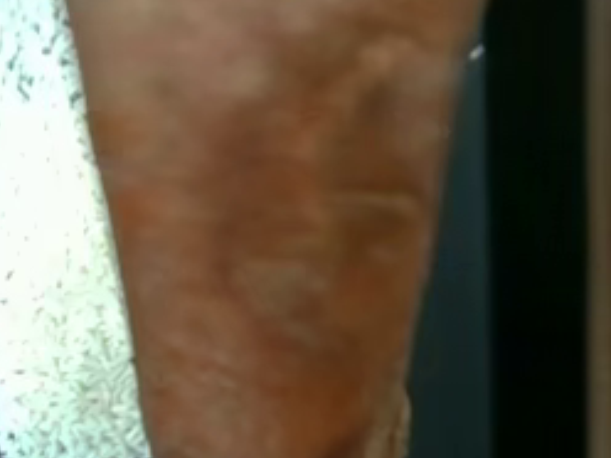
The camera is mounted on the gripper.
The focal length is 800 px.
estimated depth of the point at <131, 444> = 22.6 cm.
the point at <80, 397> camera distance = 22.2 cm.
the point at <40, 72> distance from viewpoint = 21.0 cm.
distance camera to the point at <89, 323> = 22.0 cm.
